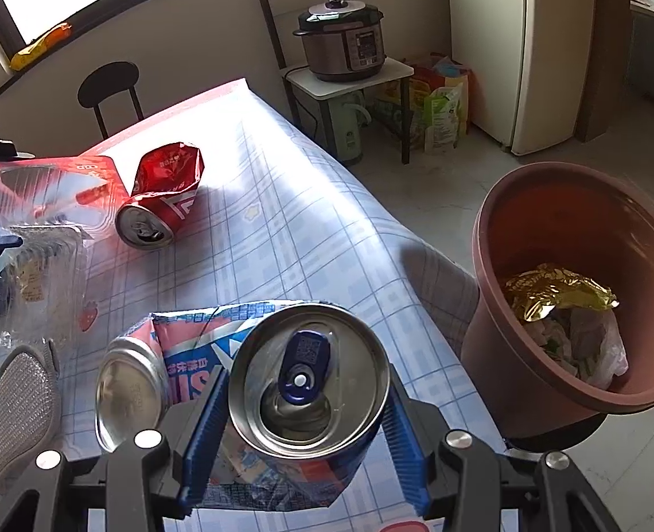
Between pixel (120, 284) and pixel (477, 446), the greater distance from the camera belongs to pixel (120, 284).
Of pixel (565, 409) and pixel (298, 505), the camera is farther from pixel (565, 409).
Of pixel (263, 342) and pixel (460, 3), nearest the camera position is pixel (263, 342).
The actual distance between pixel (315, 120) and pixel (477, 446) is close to 1348mm.
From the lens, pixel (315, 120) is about 1277mm away.
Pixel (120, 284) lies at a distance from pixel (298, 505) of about 249mm.
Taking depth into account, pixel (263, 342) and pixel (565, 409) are 262mm apart.
